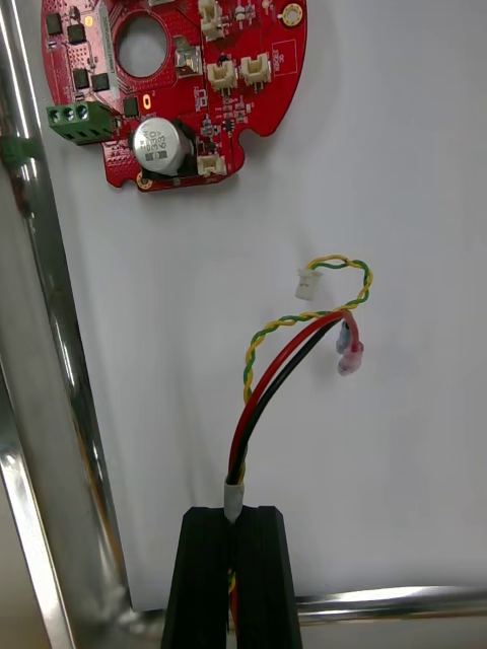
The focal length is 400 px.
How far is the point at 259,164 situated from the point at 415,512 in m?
0.163

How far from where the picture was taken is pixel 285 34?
12.3 centimetres

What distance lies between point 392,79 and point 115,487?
0.196 meters

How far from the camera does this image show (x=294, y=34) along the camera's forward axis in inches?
4.81

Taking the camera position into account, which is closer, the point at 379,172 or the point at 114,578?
the point at 379,172

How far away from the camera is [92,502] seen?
0.175m

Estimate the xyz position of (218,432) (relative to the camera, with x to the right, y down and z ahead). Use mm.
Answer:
(-7, 46, 171)

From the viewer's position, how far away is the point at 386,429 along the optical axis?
168 mm

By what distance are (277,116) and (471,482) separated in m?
0.169

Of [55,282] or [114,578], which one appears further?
[114,578]

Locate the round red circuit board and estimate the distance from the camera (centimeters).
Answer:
[172,81], 13.3 centimeters

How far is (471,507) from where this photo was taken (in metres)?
0.175

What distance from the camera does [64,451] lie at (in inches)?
6.33

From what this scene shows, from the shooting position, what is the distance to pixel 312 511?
0.586 ft

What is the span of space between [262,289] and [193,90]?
0.073 meters

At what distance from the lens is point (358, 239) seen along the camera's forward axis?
0.151m

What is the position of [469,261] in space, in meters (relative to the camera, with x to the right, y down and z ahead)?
(0.089, -0.024, 0.151)
